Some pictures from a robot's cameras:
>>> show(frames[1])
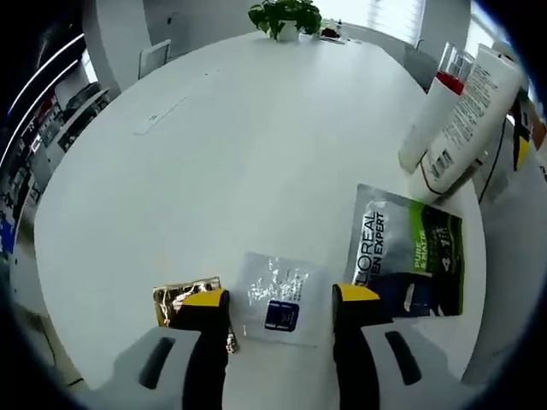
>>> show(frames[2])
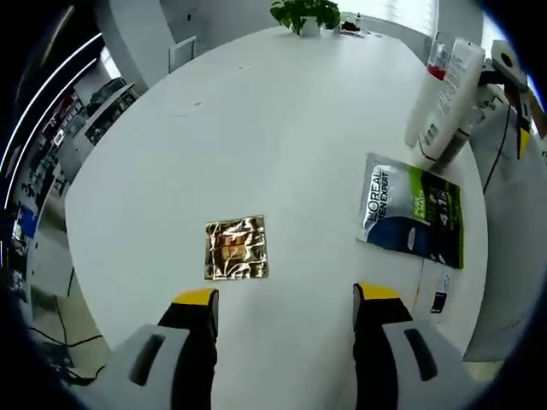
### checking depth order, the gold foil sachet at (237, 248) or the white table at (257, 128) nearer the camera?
the gold foil sachet

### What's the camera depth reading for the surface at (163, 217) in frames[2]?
20.1 cm

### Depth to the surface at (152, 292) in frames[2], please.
15.6 cm

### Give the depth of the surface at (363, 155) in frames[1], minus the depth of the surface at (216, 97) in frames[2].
-14.4 cm

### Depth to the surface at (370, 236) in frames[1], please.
13.8 cm

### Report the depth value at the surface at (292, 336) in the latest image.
12.6 cm

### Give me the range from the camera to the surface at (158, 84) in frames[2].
56.7 cm

